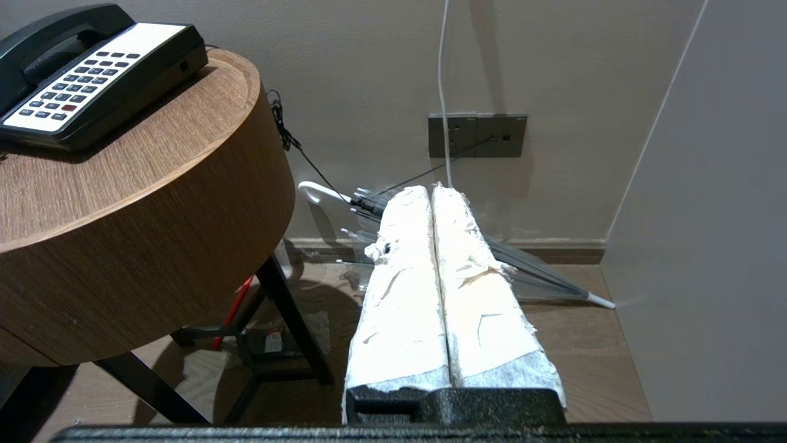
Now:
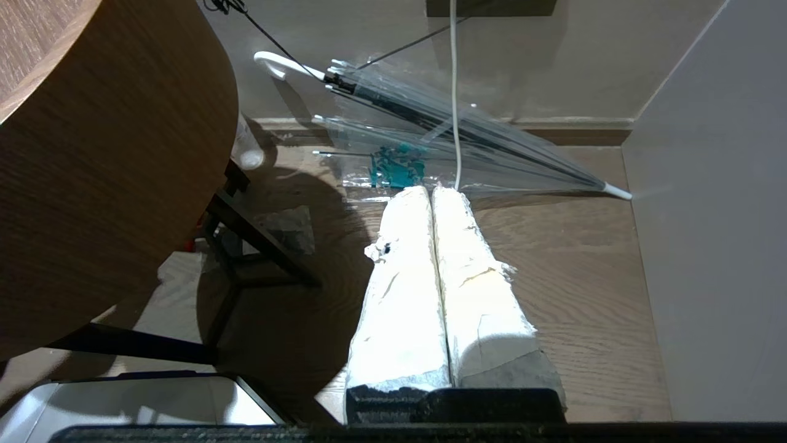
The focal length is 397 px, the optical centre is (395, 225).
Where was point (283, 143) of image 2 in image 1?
[309, 260]
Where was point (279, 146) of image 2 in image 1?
[306, 263]
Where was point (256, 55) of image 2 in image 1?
[300, 184]
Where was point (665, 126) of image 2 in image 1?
[627, 241]
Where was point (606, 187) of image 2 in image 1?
[590, 296]
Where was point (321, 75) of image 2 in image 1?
[348, 199]
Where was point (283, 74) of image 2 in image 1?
[318, 200]
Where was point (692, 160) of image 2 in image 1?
[650, 263]
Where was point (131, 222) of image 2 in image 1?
[224, 253]
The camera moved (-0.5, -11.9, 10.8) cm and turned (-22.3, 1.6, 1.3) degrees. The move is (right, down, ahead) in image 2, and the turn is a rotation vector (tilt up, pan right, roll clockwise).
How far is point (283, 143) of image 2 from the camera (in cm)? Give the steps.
Same point in image 1: (309, 260)
Lens distortion: small
Corrected for the turn = (309, 260) rotated by (22.3, -1.6, -1.3) degrees = (292, 104)
Disparity in y = 104 - 143 = -39 px
Pixels from centre = 104 - 225 = -121 px
Depth = (focal length * move down - pixels from centre * move ahead) / disparity = (397 * (-11.9) - (-121) * 10.8) / (-39) = (-4724.3 - (-1306.8)) / (-39) = -3417.5 / (-39) = 87.6 cm
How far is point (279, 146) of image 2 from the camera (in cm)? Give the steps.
Same point in image 1: (306, 263)
Lens distortion: small
Corrected for the turn = (306, 263) rotated by (22.3, -1.6, -1.3) degrees = (290, 107)
Disparity in y = 107 - 146 = -39 px
Pixels from centre = 107 - 225 = -118 px
Depth = (focal length * move down - pixels from centre * move ahead) / disparity = (397 * (-11.9) - (-118) * 10.8) / (-39) = (-4724.3 - (-1274.4)) / (-39) = -3449.9 / (-39) = 88.5 cm
